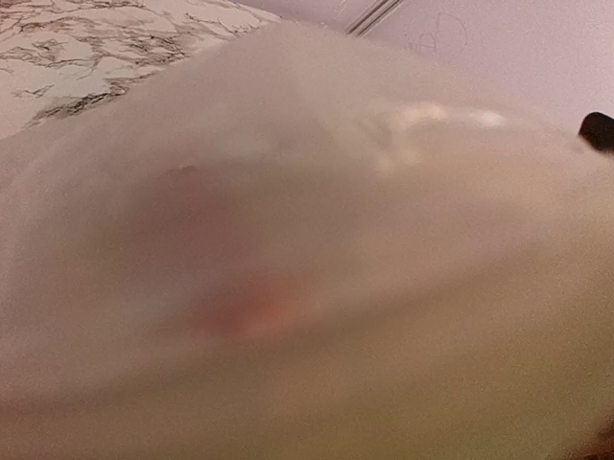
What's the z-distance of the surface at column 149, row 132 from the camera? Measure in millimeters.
241 millimeters
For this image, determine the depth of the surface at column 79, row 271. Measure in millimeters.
168 millimeters
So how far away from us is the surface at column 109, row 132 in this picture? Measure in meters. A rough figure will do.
0.22 meters
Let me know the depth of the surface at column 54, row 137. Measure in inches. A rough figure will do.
7 inches
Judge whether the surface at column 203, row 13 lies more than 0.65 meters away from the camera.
no
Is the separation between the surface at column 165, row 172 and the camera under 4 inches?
no
